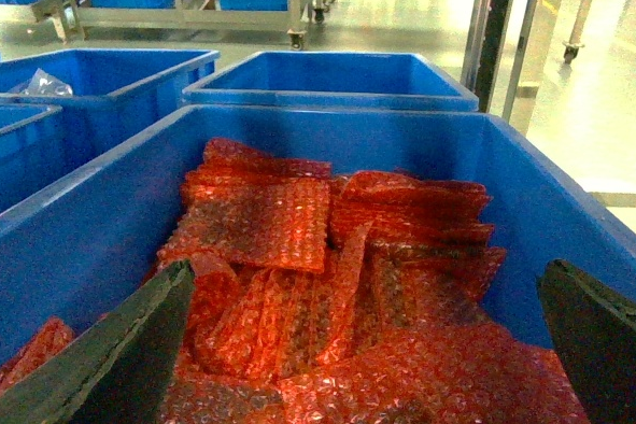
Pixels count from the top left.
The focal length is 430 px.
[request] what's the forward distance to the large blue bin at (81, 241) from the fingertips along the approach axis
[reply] 144 mm
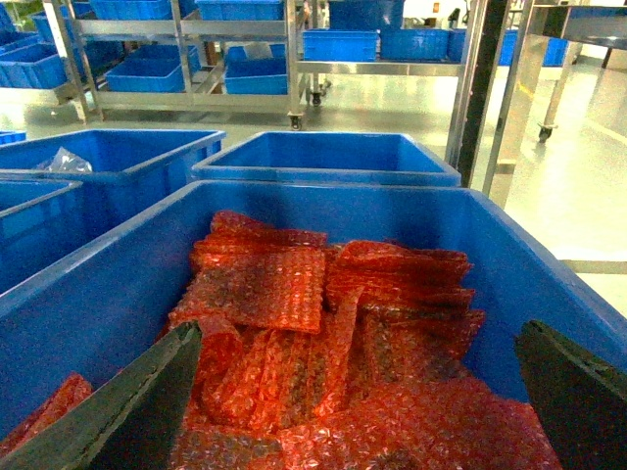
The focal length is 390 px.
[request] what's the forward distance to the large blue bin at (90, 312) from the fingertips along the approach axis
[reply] 134 mm
